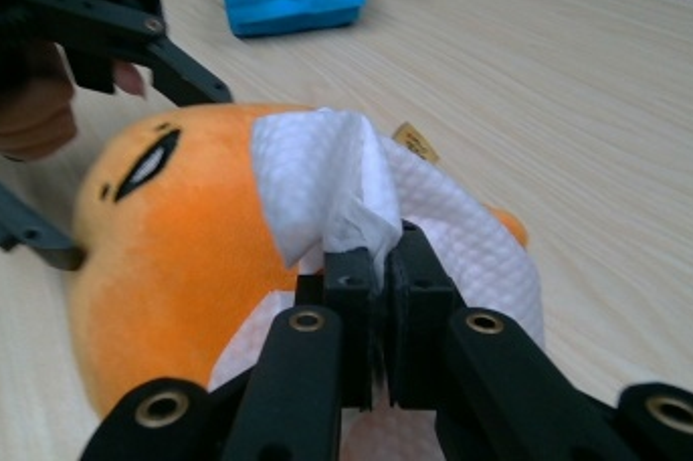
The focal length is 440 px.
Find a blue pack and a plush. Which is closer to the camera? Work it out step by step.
Blue pack: at (275, 5), depth ≈ 34.2 cm
Plush: at (184, 267), depth ≈ 10.5 cm
Comparison: 10.5 < 34.2
Closer to the camera: plush
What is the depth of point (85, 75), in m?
0.19
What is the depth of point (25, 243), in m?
0.13
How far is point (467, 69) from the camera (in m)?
0.32
